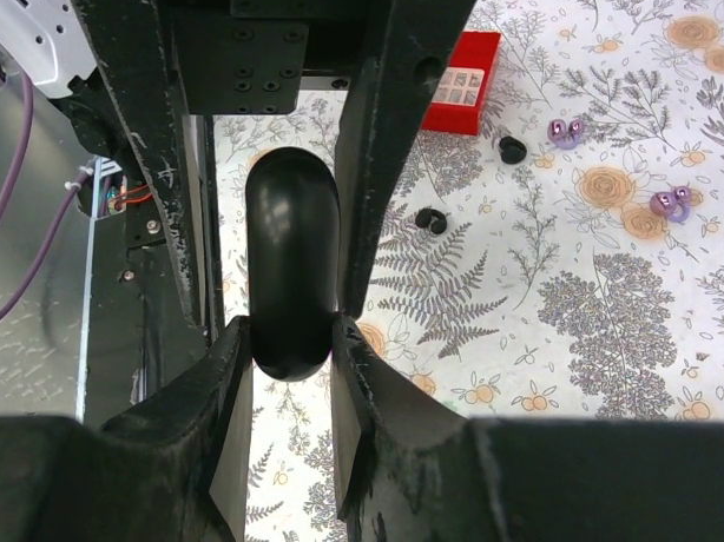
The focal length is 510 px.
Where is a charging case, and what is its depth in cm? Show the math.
Location: (293, 259)
Edge pixels: (292, 147), (292, 381)
Apparent size = 381 - 147 = 234 px
Actual size: about 6.2 cm
Depth = focal length * actual size / apparent size = 510 * 6.2 / 234 = 13.5 cm
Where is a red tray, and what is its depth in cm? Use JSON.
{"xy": [462, 80], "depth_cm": 49.3}
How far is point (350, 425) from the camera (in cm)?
8.7
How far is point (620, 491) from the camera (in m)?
0.030
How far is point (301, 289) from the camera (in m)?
0.129
